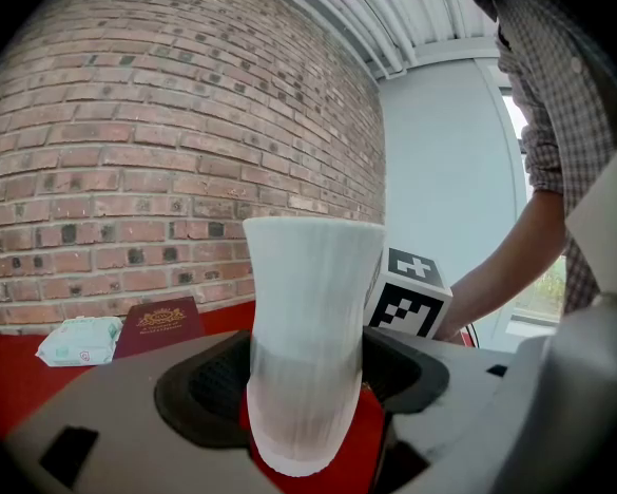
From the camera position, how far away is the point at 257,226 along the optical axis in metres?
0.062

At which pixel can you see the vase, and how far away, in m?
[306, 336], 0.060 m

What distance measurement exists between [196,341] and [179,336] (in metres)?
0.225

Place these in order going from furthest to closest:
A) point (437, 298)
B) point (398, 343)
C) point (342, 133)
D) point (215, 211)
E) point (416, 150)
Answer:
point (416, 150) → point (342, 133) → point (215, 211) → point (437, 298) → point (398, 343)

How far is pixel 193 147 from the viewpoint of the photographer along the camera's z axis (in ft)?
1.051

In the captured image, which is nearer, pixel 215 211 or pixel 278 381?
pixel 278 381

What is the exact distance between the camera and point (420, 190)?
45.13 inches

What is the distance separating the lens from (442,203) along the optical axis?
104.6cm

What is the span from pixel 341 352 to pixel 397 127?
1805 millimetres

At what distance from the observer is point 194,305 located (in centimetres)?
29.1

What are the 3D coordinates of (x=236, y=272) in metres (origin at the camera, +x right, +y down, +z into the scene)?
(-0.216, 0.077, 0.451)

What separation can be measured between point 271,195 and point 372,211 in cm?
85.5

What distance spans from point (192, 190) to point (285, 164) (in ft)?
1.066

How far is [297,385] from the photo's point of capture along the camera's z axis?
59 millimetres

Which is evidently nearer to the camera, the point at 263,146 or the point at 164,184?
the point at 164,184

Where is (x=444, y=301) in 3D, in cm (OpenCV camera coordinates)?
(10.6, 4.1, 9.9)

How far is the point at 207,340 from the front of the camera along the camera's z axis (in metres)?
0.062

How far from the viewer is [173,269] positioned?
0.322m
